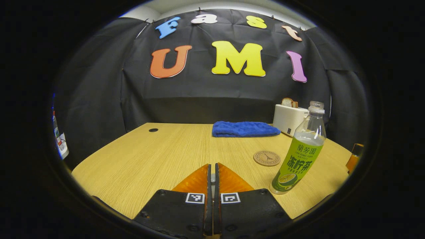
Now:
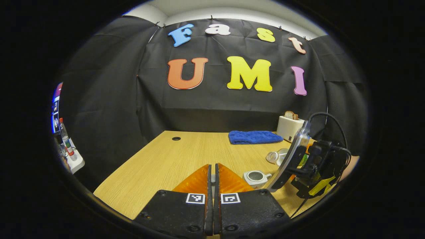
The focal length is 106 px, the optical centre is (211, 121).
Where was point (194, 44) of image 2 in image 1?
[179, 34]
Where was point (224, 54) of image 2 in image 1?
[209, 40]
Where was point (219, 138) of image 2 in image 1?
[201, 130]
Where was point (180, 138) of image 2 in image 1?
[157, 129]
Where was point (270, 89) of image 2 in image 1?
[263, 74]
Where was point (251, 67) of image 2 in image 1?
[239, 51]
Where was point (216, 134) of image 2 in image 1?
[199, 125]
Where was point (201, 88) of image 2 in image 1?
[183, 75]
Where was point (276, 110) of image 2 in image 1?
[272, 98]
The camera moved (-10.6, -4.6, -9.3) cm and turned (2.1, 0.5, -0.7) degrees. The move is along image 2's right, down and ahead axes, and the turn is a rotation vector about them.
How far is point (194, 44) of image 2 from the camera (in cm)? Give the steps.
Same point in image 1: (179, 34)
Lens distortion: too large to triangulate
Estimated depth ~ 62.8 cm
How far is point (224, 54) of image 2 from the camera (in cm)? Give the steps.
Same point in image 1: (209, 40)
Lens distortion: too large to triangulate
Estimated depth ~ 63.4 cm
